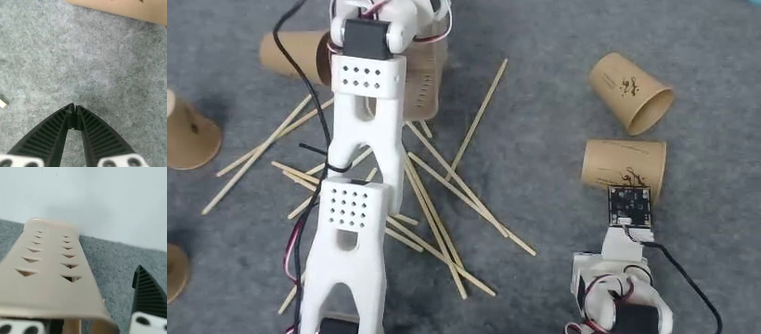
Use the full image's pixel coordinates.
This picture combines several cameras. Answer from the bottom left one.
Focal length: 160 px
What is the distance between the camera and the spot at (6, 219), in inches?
About 13.5 inches from the camera.

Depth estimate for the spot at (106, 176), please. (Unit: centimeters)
Approximately 27.6 centimeters.

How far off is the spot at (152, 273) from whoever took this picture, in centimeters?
The spot at (152, 273) sits about 35.2 centimeters away.

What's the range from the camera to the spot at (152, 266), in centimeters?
About 36.2 centimeters.

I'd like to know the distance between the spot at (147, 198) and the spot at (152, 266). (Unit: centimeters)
Around 15.3 centimeters.

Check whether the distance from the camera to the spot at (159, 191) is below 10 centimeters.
nope

